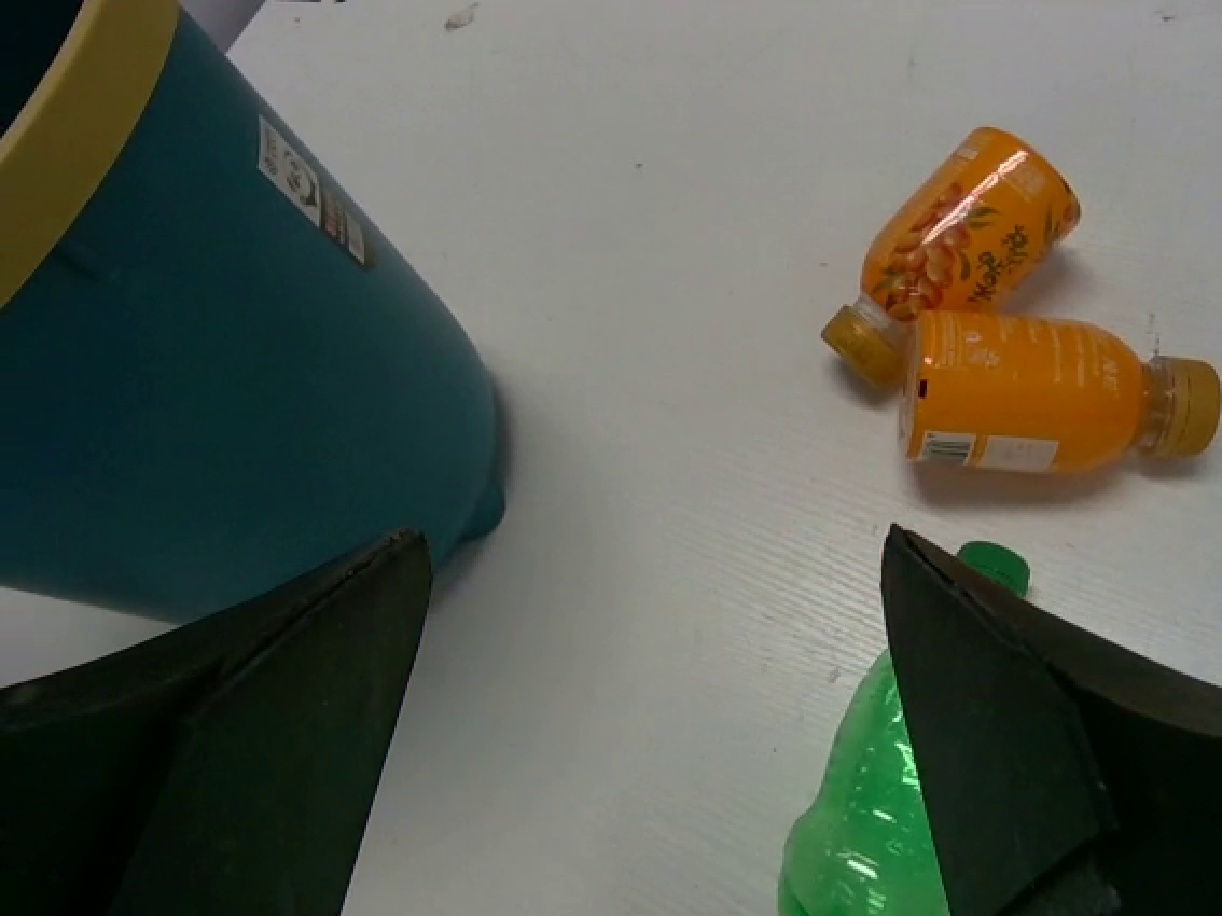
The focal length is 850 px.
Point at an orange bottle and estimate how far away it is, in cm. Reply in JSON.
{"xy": [1007, 393], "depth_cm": 31.8}
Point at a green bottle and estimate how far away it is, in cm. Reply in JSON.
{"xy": [858, 871], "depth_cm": 27.4}
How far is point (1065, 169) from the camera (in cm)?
43.0
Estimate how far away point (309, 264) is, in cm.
30.9
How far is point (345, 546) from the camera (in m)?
0.370
